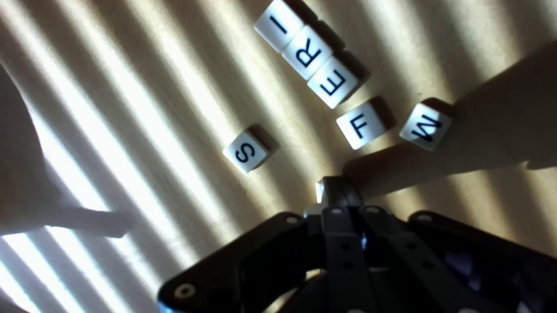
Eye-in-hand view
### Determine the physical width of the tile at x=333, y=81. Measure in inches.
0.7 inches.

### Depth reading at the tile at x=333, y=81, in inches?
6.1 inches.

